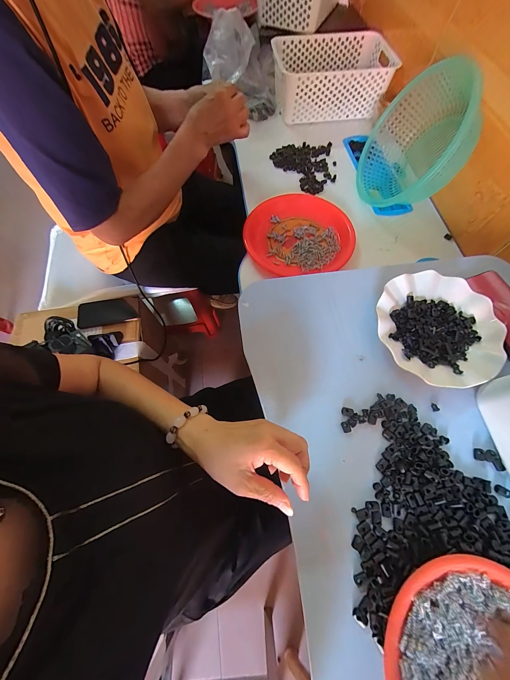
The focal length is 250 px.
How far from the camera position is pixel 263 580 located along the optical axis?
0.82 metres

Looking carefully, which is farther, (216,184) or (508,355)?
(216,184)

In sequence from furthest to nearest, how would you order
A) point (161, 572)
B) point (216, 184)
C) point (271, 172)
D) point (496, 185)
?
point (216, 184), point (271, 172), point (496, 185), point (161, 572)

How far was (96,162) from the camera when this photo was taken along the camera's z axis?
1.332 ft

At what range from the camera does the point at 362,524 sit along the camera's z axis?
0.997ft

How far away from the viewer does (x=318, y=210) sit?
550mm

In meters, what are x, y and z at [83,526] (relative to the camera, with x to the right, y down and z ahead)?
(-0.211, 0.230, 0.308)

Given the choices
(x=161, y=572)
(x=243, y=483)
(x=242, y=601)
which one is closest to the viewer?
(x=243, y=483)

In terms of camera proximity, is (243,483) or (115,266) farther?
(115,266)

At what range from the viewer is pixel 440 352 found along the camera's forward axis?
36.8cm

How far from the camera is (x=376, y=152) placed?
583mm

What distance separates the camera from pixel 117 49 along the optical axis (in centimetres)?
45.6

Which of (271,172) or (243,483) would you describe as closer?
(243,483)

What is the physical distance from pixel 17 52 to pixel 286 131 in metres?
0.53

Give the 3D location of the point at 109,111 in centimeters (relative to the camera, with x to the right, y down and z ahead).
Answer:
(-24.6, -38.5, 42.1)

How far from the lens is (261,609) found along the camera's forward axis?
30.12 inches

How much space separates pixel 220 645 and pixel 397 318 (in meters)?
1.02

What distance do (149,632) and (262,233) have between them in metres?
0.64

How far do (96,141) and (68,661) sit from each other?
66.6 cm

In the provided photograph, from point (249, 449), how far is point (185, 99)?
712 millimetres

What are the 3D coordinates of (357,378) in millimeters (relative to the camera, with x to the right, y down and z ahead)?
(150, 57, 366)

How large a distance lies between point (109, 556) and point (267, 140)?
0.87 metres

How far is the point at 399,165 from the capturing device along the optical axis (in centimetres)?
59.5
